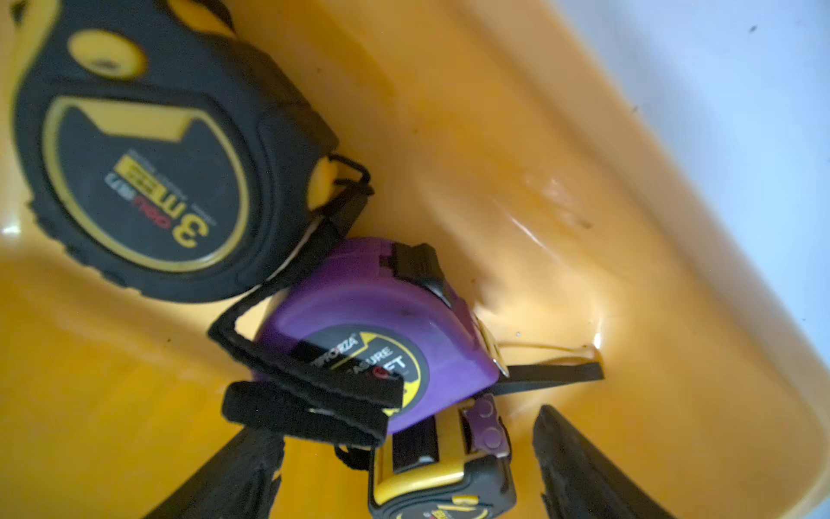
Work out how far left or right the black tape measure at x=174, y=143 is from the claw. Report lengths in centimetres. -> Close to 4.8 cm left.
